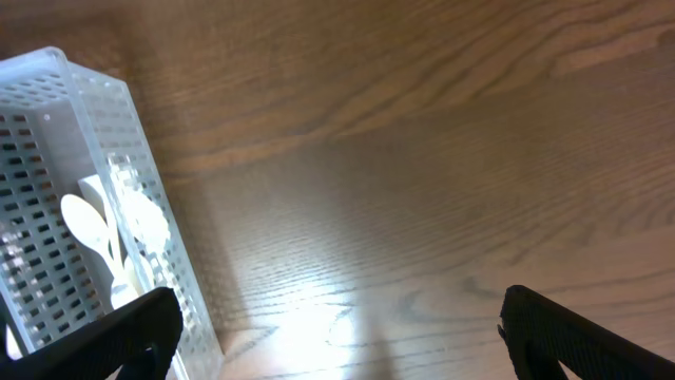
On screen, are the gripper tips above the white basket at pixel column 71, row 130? no
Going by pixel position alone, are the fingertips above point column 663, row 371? yes
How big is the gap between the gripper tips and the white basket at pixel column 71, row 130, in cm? approx. 38.0 cm
